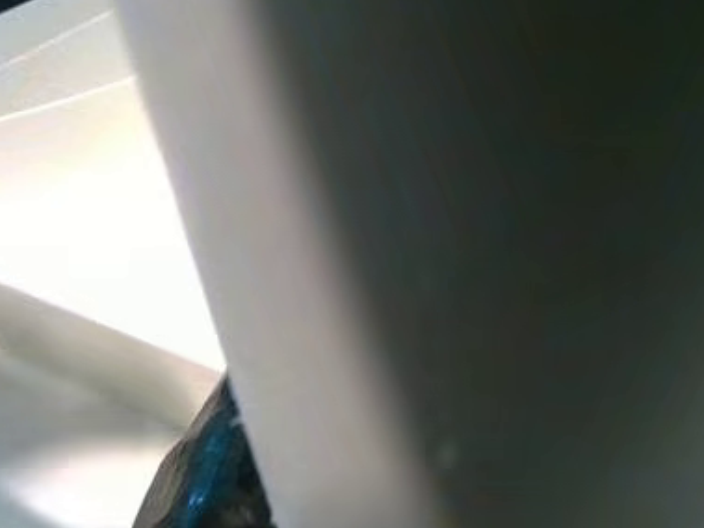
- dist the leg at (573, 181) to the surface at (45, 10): 13 inches
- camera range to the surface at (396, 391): 2 inches
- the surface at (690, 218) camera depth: 2 inches
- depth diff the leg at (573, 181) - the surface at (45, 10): -11 inches
